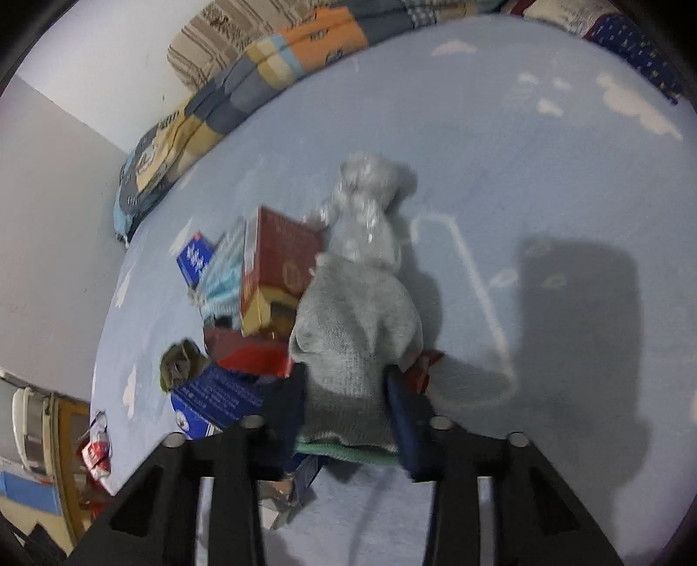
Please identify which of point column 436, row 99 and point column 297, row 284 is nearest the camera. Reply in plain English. Between point column 436, row 99 and point column 297, row 284, the one more in the foreground is point column 297, row 284.
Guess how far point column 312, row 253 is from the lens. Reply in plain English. Judging by eye, point column 312, row 253 is 186 mm from the camera.
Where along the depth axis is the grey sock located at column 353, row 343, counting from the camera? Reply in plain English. Judging by eye, the grey sock located at column 353, row 343 is 104 mm from the camera.
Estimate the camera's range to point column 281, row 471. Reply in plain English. Point column 281, row 471 lies at roughly 62 mm from the camera.
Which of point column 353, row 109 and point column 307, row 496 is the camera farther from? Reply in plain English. Of point column 353, row 109 and point column 307, row 496, the one sitting further away is point column 353, row 109.
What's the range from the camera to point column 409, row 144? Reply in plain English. In this image, the depth of point column 409, row 144 is roughly 212 mm.
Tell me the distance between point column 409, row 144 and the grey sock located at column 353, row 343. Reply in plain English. From point column 409, row 144 to the grey sock located at column 353, row 343 it is 202 mm.
